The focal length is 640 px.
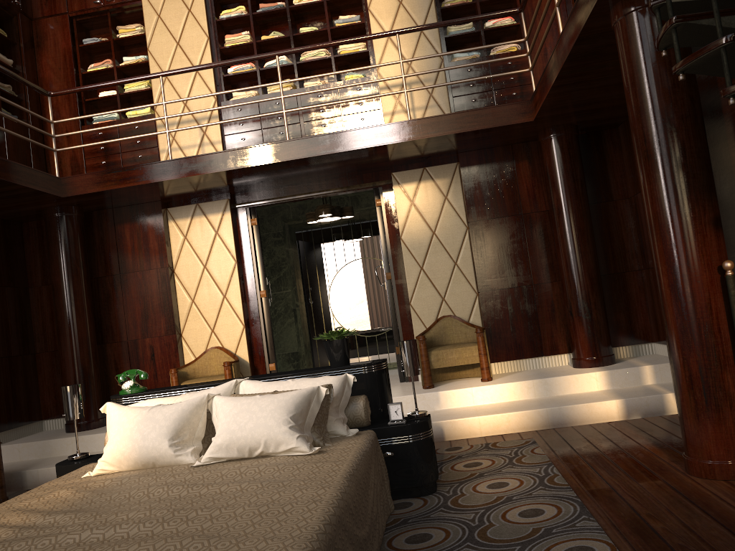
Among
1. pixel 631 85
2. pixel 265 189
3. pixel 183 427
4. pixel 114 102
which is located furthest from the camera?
pixel 114 102

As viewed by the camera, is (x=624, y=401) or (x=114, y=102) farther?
(x=114, y=102)

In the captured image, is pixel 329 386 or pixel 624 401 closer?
pixel 329 386

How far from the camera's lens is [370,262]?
757 centimetres

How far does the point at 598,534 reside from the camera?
7.64 ft

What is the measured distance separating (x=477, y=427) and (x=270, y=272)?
12.3 feet

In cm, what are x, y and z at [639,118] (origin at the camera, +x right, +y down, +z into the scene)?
(126, -73, 294)

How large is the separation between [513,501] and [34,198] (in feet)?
14.2

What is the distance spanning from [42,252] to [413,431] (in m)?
4.36

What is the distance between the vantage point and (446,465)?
364cm

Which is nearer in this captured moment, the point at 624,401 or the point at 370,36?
the point at 624,401

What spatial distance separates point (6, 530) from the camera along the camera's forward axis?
2.03 metres

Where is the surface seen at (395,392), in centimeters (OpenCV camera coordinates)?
(22, 94, 512)

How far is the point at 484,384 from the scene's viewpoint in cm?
482

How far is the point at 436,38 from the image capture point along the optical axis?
567 cm

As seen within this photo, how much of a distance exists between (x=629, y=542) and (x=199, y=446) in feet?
5.78

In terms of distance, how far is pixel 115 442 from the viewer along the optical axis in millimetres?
2737

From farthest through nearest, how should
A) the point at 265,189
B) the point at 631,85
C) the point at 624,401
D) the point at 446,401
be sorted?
the point at 265,189 > the point at 446,401 > the point at 624,401 > the point at 631,85

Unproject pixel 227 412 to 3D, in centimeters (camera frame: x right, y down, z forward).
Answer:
(-60, 59, 274)

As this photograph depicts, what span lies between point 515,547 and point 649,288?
3.45 m

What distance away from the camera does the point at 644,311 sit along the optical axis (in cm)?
529

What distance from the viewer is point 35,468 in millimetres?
4659

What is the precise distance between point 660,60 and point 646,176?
514 mm
